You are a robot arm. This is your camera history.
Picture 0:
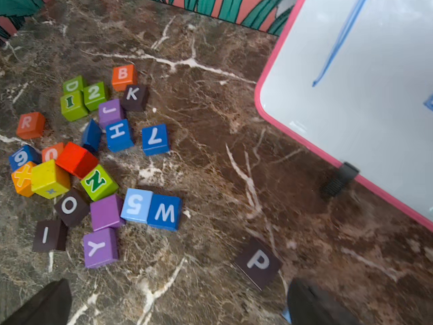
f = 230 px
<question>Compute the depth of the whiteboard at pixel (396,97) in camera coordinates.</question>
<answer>The camera is 19.2 cm from the whiteboard at pixel (396,97).</answer>
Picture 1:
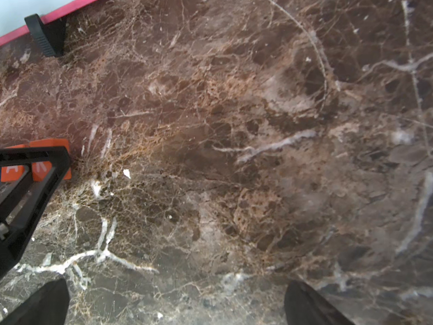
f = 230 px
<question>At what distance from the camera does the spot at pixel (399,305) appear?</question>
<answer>About 12.9 cm from the camera.</answer>
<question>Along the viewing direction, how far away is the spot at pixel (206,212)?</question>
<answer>15.2 cm, roughly.</answer>
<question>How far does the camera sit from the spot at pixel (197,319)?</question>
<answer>It's roughly 14.4 cm from the lens.</answer>
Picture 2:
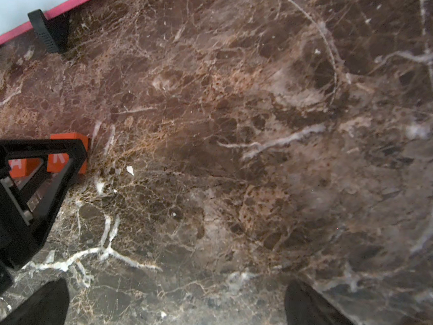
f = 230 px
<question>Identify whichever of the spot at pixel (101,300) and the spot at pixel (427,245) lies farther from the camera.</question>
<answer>That's the spot at pixel (101,300).</answer>
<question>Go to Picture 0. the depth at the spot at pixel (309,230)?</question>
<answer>Looks like 23.0 cm.</answer>
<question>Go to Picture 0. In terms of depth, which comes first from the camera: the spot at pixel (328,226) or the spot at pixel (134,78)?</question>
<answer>The spot at pixel (328,226) is nearer the lens.</answer>
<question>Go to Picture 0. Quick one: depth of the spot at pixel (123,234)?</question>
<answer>22.7 cm.</answer>
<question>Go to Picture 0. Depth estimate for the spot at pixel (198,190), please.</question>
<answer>24.5 cm from the camera.</answer>
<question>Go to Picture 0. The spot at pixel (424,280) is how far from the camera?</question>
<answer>Close to 21.5 cm.</answer>
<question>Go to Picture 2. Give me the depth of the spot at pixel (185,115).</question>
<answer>16.1 cm, roughly.</answer>
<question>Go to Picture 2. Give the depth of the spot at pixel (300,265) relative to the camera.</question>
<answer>Roughly 13.5 cm.</answer>
